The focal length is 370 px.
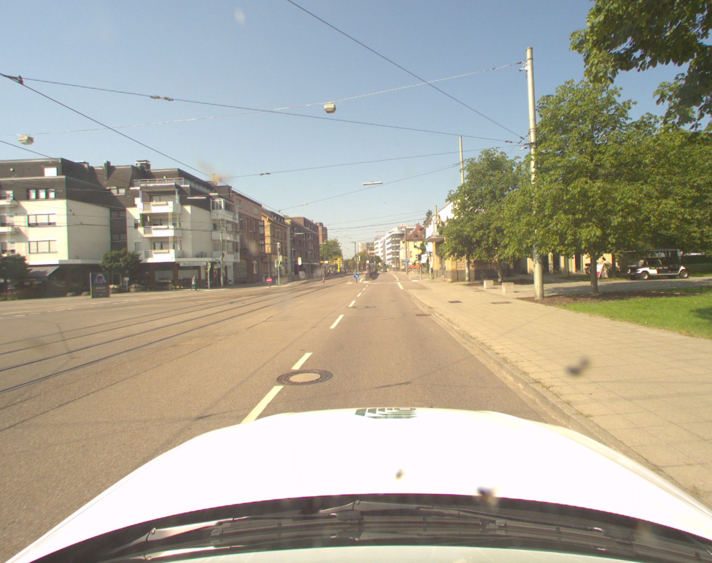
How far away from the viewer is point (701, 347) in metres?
5.30

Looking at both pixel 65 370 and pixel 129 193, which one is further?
pixel 129 193

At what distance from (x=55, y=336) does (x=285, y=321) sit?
21.8ft

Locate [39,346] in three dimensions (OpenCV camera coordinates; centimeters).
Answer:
(-807, 161, 1027)

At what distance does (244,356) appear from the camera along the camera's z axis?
7.16 m

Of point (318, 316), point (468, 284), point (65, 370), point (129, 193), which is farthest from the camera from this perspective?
point (129, 193)

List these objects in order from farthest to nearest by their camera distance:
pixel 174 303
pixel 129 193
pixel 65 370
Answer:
pixel 129 193
pixel 174 303
pixel 65 370

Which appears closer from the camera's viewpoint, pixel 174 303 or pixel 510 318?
pixel 510 318

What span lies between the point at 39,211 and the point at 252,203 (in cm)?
3068

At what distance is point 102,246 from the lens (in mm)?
46033

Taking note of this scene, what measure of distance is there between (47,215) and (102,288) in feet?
40.3

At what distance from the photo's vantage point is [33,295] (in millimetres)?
38077

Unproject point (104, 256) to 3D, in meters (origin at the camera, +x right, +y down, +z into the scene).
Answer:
(-26.38, -2.67, 41.32)

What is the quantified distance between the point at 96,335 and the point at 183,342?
380 cm

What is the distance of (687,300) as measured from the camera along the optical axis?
33.7 ft

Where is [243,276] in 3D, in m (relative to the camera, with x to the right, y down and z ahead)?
(-17.64, -0.81, 60.83)

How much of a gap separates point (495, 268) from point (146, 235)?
39.0m

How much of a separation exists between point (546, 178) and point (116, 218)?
49500 millimetres

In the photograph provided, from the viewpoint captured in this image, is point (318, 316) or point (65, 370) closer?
point (65, 370)

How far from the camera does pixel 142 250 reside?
46582 mm

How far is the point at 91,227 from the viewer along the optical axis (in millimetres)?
44401

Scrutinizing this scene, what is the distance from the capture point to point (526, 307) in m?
12.0

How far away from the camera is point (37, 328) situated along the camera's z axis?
14.0 metres
